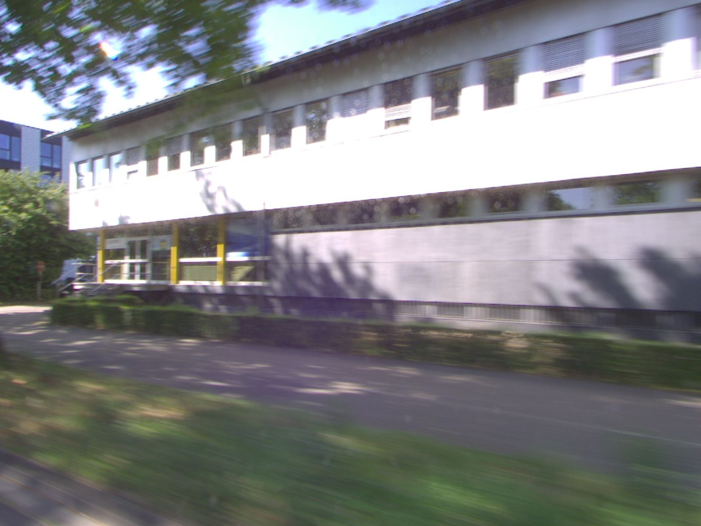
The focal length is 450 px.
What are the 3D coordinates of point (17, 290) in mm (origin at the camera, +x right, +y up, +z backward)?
(-20527, -1630, -26544)

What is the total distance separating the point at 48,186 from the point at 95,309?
19.4 metres

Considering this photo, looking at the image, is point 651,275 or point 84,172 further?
point 84,172

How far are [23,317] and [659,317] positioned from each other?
67.2 feet

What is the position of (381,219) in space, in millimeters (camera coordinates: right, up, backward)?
(982, 1336, -14488)

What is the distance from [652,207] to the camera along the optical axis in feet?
35.6

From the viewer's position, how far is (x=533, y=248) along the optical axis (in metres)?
12.1

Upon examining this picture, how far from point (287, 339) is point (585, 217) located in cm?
793

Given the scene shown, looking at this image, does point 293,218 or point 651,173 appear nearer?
point 651,173

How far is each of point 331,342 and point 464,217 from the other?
345 inches

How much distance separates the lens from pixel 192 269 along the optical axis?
19559 millimetres

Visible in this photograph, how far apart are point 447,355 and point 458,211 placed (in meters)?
9.16

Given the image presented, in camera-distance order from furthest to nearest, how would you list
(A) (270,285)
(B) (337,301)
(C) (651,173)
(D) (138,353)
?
(A) (270,285), (B) (337,301), (C) (651,173), (D) (138,353)

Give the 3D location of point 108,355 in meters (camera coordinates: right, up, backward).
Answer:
(-4.77, -1.74, -8.54)

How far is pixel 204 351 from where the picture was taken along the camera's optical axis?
9.31 meters

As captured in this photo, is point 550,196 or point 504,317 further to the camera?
point 550,196

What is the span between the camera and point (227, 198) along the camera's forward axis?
56.6 feet

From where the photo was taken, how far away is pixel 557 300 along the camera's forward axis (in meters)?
11.8

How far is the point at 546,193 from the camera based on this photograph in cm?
1302

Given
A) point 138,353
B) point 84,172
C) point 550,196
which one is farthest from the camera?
point 84,172

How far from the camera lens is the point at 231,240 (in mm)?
18304

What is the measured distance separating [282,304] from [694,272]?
1215 cm

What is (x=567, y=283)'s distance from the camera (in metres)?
11.6
